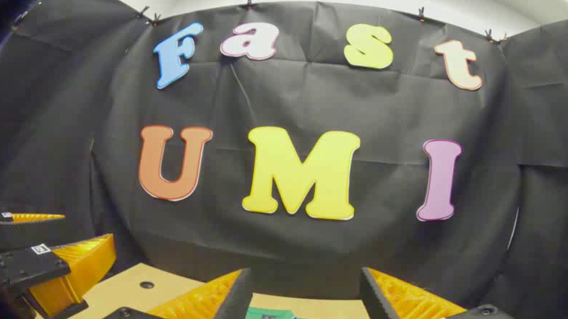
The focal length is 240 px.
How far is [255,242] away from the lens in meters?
0.71

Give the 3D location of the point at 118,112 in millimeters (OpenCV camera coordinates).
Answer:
(-717, -241, 789)

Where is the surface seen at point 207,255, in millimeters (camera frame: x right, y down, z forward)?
(-273, 371, 715)

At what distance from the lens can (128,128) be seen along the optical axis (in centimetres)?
79.0

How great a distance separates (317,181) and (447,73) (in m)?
0.74

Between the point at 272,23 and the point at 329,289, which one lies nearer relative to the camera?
the point at 329,289

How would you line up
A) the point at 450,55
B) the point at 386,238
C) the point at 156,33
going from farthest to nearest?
1. the point at 156,33
2. the point at 450,55
3. the point at 386,238

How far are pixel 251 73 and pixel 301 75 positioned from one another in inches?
7.10

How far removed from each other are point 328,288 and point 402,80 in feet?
2.93

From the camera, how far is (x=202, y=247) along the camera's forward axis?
2.355 feet

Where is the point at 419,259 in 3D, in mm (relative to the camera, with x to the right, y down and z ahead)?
(467, 393, 637)

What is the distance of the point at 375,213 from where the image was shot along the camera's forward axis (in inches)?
26.61

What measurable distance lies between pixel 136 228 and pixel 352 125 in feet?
3.00

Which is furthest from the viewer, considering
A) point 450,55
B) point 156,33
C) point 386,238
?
point 156,33

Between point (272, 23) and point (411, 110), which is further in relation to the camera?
point (272, 23)

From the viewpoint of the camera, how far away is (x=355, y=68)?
0.77m

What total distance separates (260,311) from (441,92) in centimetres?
109.6

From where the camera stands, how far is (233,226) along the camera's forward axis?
2.368ft

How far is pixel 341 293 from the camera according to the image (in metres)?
0.66

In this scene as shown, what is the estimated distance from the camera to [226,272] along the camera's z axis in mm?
704

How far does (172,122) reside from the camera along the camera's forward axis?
0.79 m

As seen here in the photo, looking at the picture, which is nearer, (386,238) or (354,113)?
(386,238)

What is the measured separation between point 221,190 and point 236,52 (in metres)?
0.59
